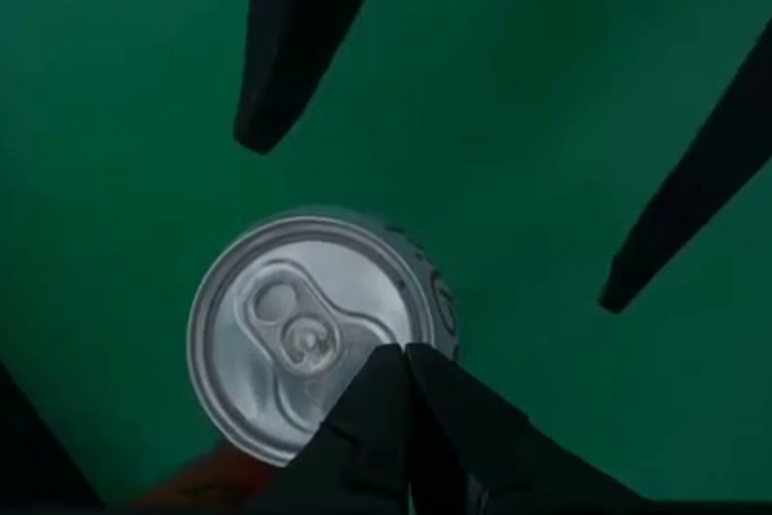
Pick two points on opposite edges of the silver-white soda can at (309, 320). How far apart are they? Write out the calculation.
Real span: about 5.7 cm
Edges: (196, 393), (418, 251)
Span in the image = sqrt((418 - 196)^2 + (393 - 251)^2) = 264 px
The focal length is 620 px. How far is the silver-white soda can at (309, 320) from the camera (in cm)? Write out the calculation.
Depth = focal length * real span / span in the image = 620 * 5.7 / 264 = 13.4 cm
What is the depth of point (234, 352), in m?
0.134
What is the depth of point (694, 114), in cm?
24.4
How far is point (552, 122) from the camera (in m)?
0.250
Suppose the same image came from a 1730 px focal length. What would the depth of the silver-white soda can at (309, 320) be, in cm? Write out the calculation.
Depth = focal length * real span / span in the image = 1730 * 5.7 / 264 = 37.4 cm
